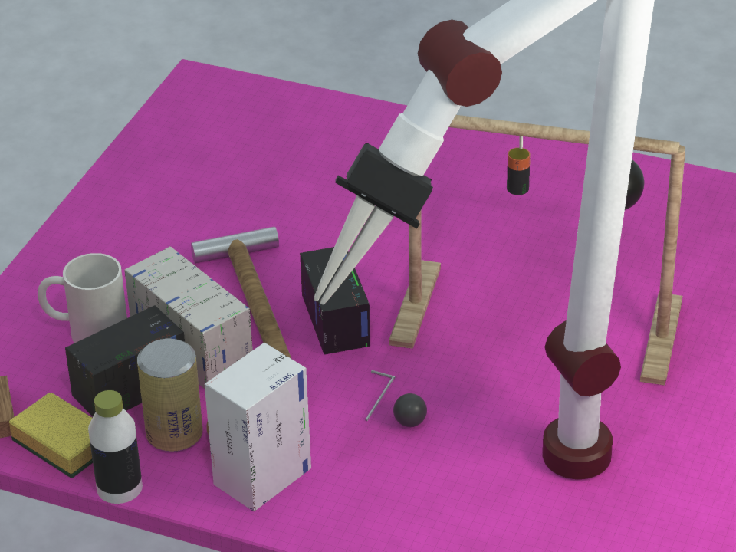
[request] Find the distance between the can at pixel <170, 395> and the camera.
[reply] 2.35 m
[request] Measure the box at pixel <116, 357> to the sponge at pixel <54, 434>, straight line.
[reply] 0.11 m
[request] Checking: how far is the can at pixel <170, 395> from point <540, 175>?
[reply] 0.70 m
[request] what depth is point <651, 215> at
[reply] 2.74 m
